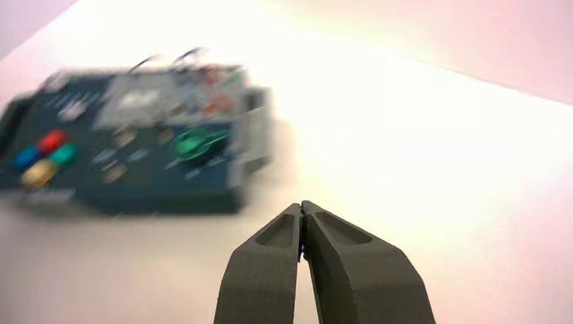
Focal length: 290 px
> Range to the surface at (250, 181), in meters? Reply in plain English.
The surface at (250, 181) is at a depth of 0.436 meters.
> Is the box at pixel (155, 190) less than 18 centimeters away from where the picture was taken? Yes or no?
no
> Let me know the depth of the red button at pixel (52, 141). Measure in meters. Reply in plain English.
From the lens, the red button at pixel (52, 141) is about 0.393 meters away.
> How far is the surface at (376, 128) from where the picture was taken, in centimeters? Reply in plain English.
The z-distance from the camera to the surface at (376, 128) is 47.4 centimeters.
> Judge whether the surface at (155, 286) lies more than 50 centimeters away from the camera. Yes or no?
no
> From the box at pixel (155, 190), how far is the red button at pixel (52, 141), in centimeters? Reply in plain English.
The red button at pixel (52, 141) lies at a distance from the box at pixel (155, 190) of about 17.6 centimeters.
